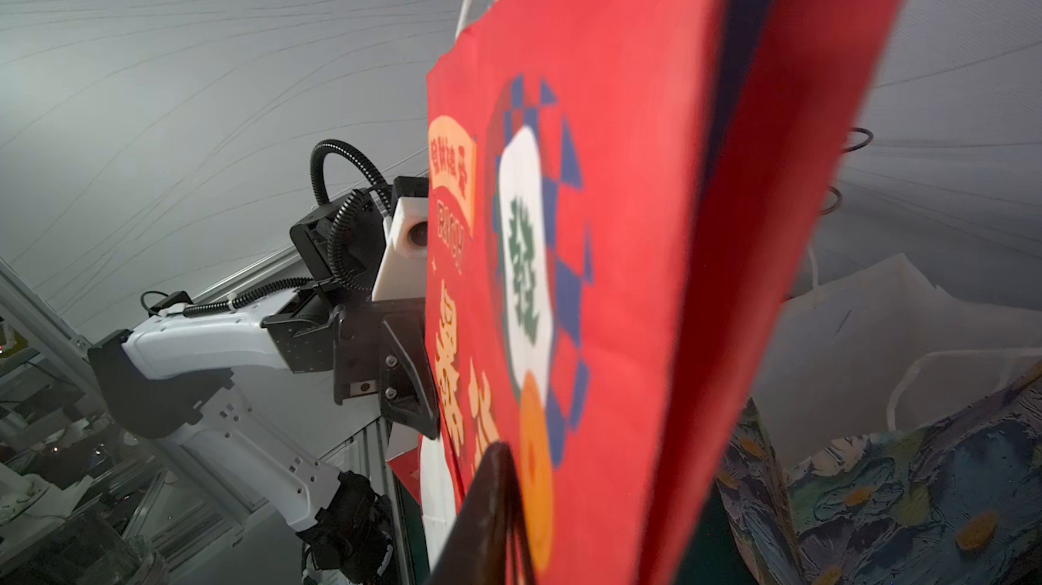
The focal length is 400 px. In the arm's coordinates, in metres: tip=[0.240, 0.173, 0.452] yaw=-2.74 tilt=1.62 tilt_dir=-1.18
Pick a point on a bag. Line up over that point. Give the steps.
Bag: at (887, 476)
Where the gripper would land: (529, 465)
Offset right in the picture ≈ 0.167 m
Offset up in the picture ≈ 0.115 m (as if seen from straight overhead; perspective puts the point's pixel below the landing spot)
Picture right, in the arm's axes = (cos(yaw), sin(yaw)) = (cos(-2.74), sin(-2.74)) = (-0.920, -0.391)
Picture up, in the arm's axes = (-sin(yaw), cos(yaw)) = (0.391, -0.920)
Move = offset right × picture right + offset up × picture up = 0.167 × (-0.920, -0.391) + 0.115 × (0.391, -0.920) = (-0.109, -0.171) m
Goal = tip + move = (0.240, 0.173) + (-0.109, -0.171) = (0.131, 0.002) m
Distance to move = √((-0.109)² + (-0.171)²) = 0.203 m
Lined up to begin with (within 0.02 m)? 0.203 ≥ 0.02, so no
